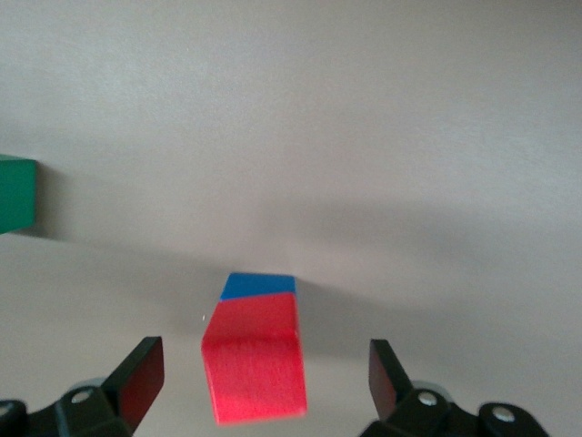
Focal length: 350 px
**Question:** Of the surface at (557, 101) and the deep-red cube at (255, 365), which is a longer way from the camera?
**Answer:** the surface at (557, 101)

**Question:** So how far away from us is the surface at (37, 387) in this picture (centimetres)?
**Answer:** 28.0 centimetres

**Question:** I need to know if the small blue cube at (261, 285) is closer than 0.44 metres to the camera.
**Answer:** yes

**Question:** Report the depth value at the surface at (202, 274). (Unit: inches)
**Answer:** 10.3 inches

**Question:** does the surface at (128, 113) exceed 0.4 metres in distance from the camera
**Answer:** no

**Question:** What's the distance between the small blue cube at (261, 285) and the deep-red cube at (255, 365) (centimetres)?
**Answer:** 7.1 centimetres

